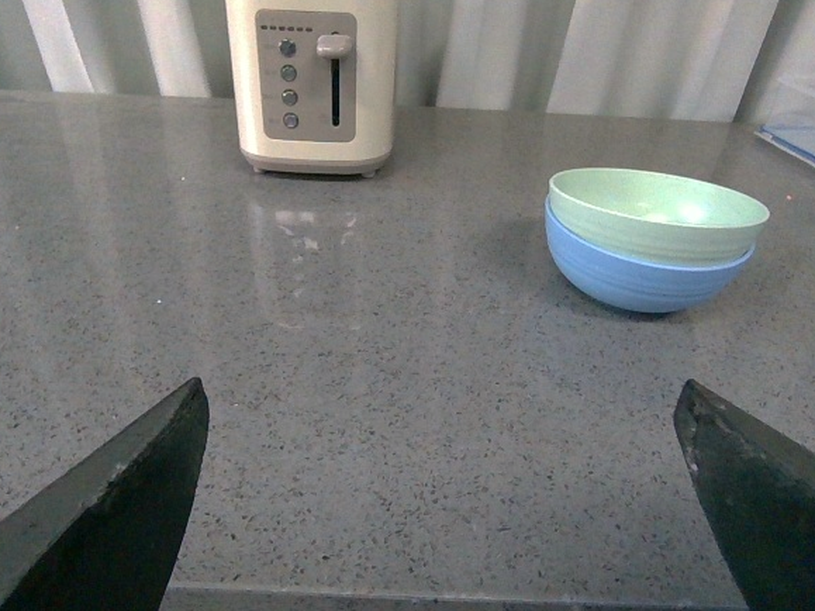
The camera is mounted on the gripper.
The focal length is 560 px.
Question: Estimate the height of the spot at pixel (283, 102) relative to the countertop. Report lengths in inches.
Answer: 3.2 in

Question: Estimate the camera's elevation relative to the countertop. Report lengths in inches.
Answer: 8.7 in

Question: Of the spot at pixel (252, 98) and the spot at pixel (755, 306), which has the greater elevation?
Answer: the spot at pixel (252, 98)

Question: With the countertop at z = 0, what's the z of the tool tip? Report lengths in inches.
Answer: 5.8 in

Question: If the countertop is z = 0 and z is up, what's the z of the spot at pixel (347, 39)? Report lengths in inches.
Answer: 5.4 in

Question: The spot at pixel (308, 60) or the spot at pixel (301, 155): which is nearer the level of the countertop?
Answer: the spot at pixel (301, 155)

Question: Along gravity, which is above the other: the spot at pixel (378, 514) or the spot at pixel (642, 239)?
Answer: the spot at pixel (642, 239)

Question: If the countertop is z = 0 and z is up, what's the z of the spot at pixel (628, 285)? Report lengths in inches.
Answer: 1.4 in

